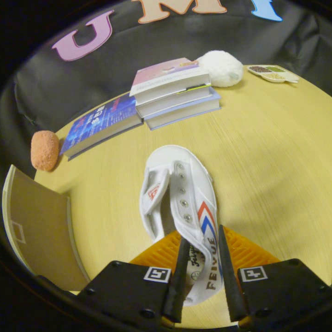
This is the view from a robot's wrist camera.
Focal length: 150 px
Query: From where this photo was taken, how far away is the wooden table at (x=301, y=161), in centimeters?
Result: About 17.2 cm.
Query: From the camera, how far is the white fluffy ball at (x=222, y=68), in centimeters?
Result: The white fluffy ball at (x=222, y=68) sits about 28.3 cm away.
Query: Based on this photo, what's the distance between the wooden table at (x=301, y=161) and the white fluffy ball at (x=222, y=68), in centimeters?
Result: Straight line: 31.1 cm.
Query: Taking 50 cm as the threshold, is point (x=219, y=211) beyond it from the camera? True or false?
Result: false
